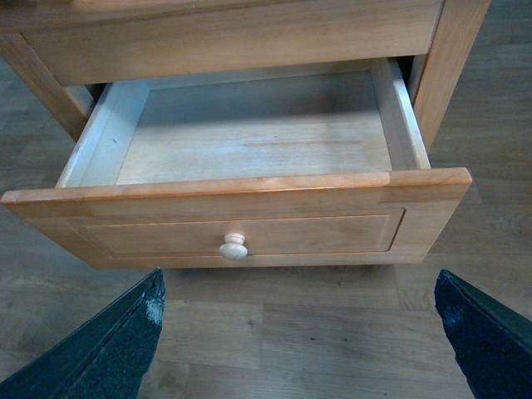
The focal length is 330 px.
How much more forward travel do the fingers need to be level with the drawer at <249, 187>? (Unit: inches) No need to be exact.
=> 6
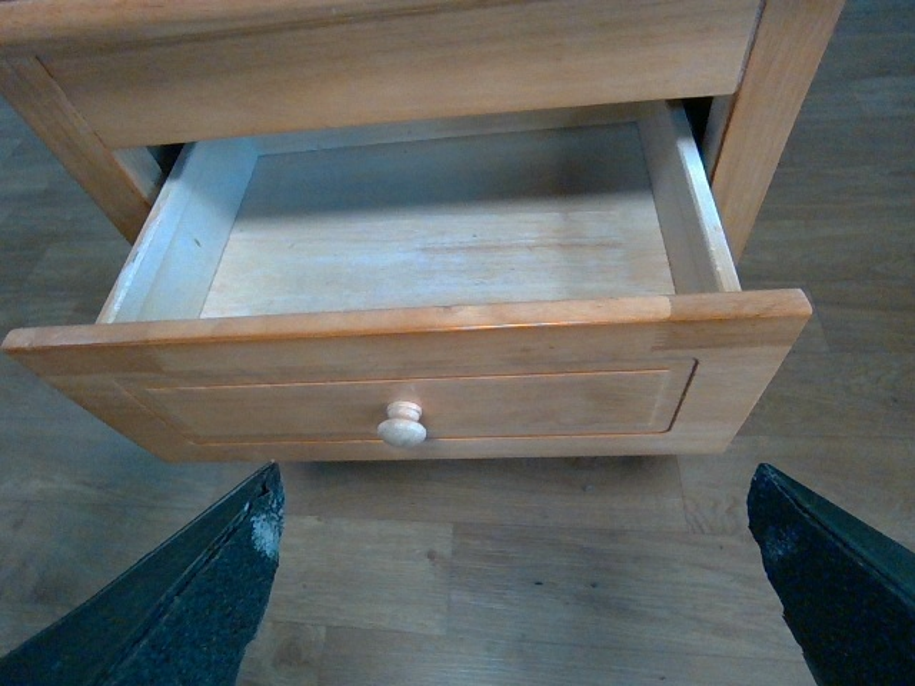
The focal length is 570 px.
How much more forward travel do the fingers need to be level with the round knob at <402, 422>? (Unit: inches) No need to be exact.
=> 6
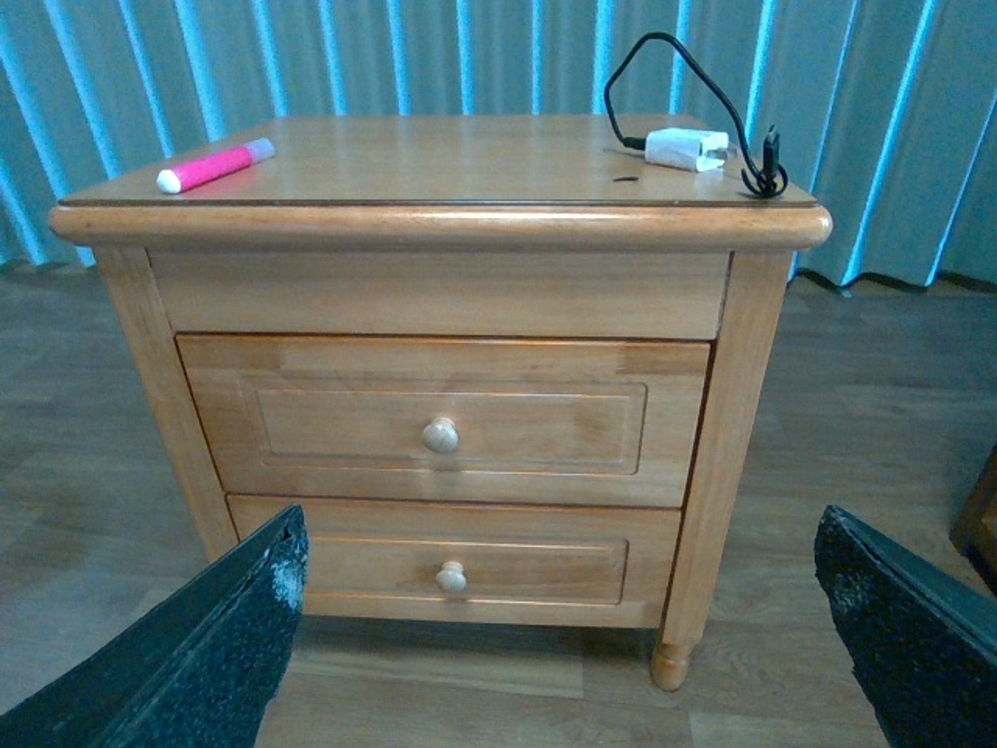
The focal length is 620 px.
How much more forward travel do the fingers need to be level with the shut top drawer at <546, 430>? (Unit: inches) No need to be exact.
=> 12
